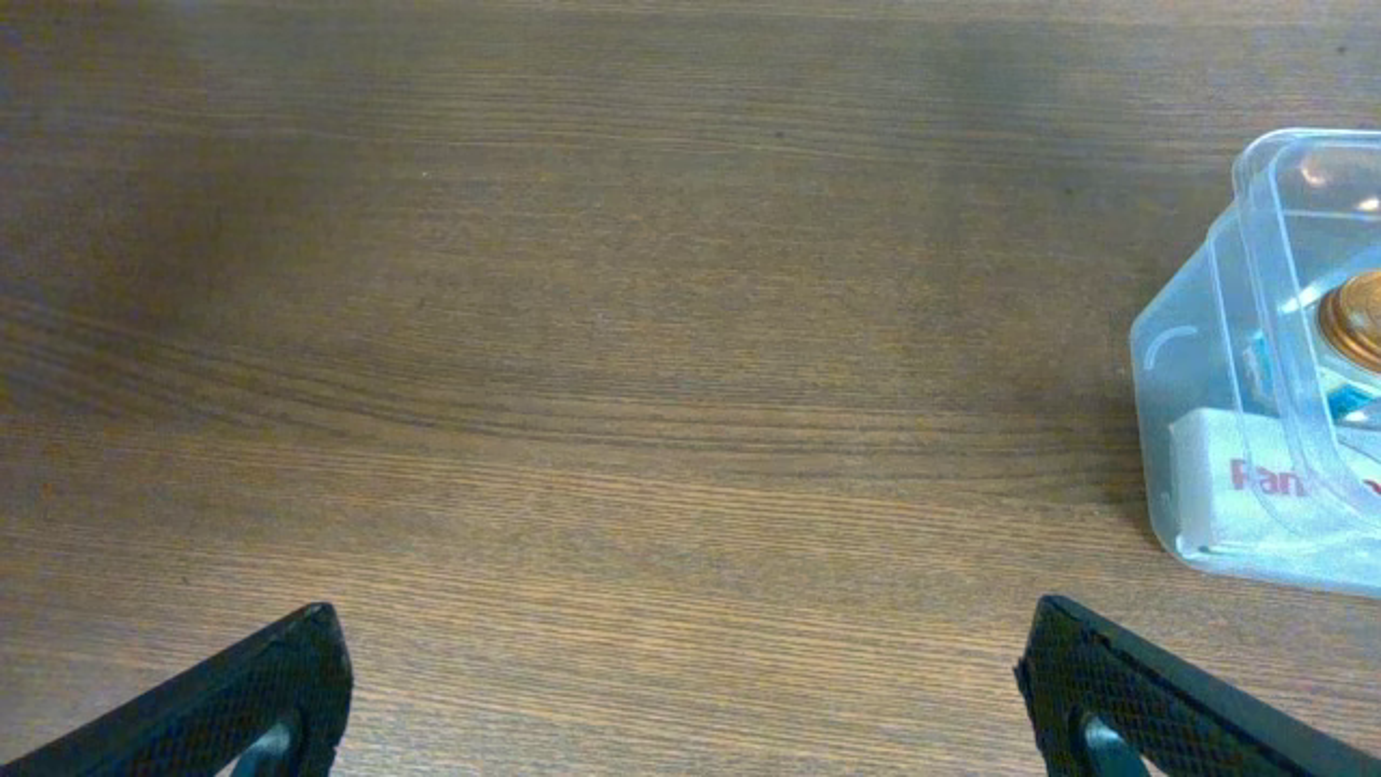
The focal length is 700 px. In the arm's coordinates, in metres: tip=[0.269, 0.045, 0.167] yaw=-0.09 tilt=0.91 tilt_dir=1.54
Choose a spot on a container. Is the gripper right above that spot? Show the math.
Container: at (1259, 417)
Going straight down, the gripper lands at: (723, 695)
Gap right in the picture ≈ 0.200 m
Gap up in the picture ≈ 0.094 m
Picture right, in the arm's axes = (cos(yaw), sin(yaw)) = (cos(-0.09), sin(-0.09)) = (0.996, -0.090)
Picture up, in the arm's axes = (-sin(yaw), cos(yaw)) = (0.090, 0.996)
Move = gap right × picture right + gap up × picture up = 0.200 × (0.996, -0.090) + 0.094 × (0.090, 0.996) = (0.208, 0.076) m
Target = tip + move = (0.269, 0.045) + (0.208, 0.076) = (0.477, 0.121) m
Length of the move = √(0.208² + 0.076²) = 0.221 m
Lined up (within 0.02 m)? 0.221 ≥ 0.02, so no
